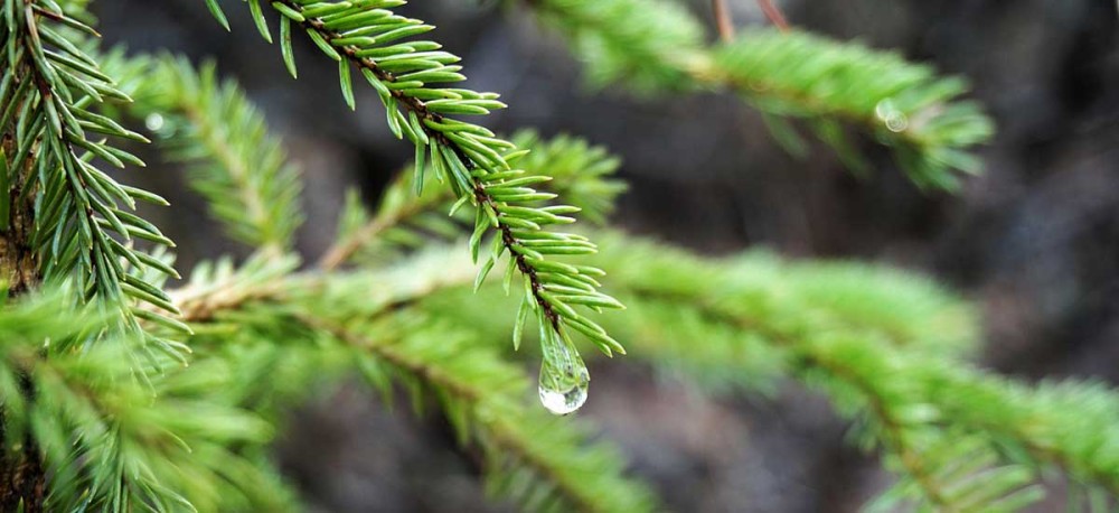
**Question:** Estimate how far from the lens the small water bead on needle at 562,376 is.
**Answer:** approx. 8 centimetres

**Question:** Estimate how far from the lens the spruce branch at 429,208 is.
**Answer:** approx. 13 centimetres

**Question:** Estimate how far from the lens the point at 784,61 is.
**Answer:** approx. 15 centimetres

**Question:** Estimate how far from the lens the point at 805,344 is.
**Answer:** approx. 14 centimetres

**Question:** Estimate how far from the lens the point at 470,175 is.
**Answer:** approx. 8 centimetres

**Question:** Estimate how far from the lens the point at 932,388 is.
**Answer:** approx. 14 centimetres

